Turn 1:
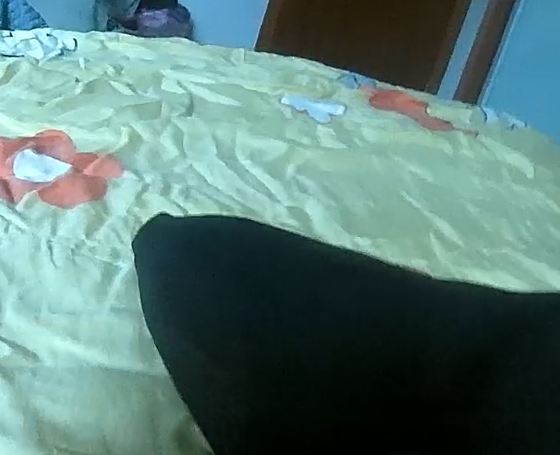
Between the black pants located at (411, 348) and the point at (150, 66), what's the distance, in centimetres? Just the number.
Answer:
43.3
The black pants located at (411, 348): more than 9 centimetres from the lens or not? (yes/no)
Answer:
Yes.
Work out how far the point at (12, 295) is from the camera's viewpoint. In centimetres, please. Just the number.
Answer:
20.2
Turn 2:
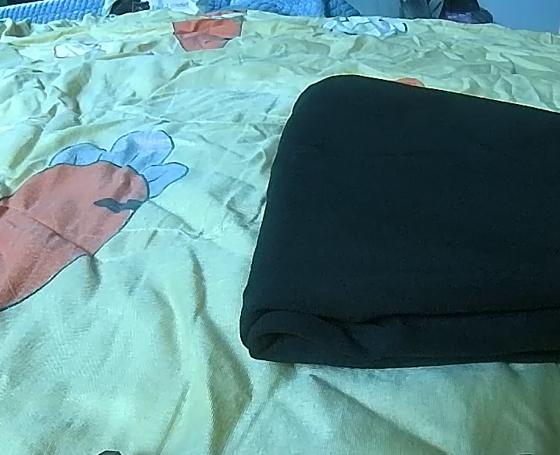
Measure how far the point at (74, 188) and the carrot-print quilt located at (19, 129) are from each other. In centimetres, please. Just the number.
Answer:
11.7
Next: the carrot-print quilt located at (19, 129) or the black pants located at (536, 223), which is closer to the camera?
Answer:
black pants
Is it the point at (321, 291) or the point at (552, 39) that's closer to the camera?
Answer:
point at (321, 291)
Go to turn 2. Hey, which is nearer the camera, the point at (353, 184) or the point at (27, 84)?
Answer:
point at (353, 184)
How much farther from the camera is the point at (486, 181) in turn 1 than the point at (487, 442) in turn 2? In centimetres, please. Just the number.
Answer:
31.3
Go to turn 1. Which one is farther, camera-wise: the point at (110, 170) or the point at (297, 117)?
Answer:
point at (297, 117)
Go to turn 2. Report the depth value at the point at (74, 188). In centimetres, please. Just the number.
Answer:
29.5
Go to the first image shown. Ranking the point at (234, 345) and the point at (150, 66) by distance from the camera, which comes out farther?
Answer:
point at (150, 66)
